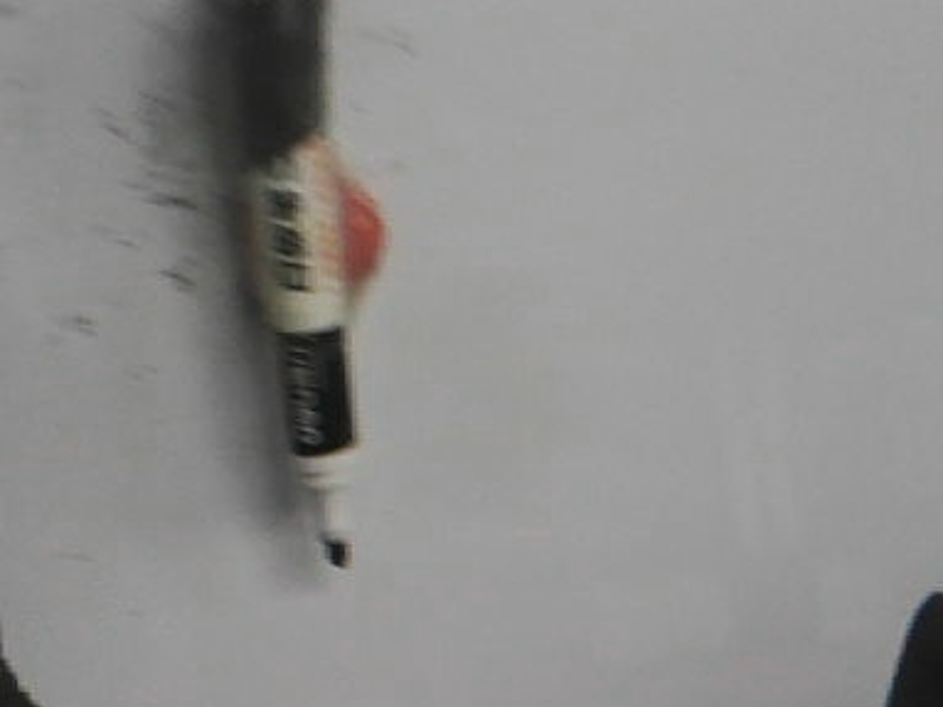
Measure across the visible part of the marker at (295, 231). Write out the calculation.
Actual size ≈ 1.8 cm
Edges: (252, 236), (342, 227)
Size in pixels = √((342 - 252)² + (236 - 227)²) = 90 px
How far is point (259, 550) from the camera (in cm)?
28.4
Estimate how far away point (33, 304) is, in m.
0.258
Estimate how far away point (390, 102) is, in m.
0.256
